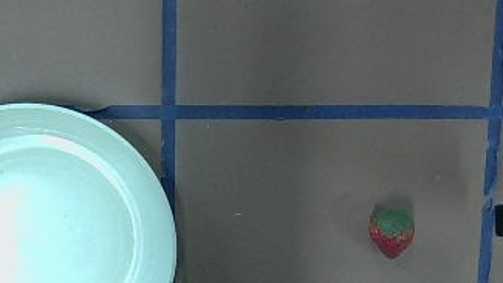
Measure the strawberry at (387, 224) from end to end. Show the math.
True size: about 3.2 cm
Opposite edges: (375, 212), (408, 245)
Size in pixels = sqrt((408 - 375)^2 + (245 - 212)^2) = 47 px
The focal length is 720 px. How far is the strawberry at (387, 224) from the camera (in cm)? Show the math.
Distance from the camera = focal length * true size / size in pixels = 720 * 3.2 / 47 = 49.0 cm
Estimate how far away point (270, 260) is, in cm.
53.0
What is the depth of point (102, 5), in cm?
49.4
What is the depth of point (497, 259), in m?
0.545
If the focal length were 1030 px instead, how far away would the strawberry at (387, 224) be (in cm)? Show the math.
Distance from the camera = focal length * true size / size in pixels = 1030 * 3.2 / 47 = 70.1 cm
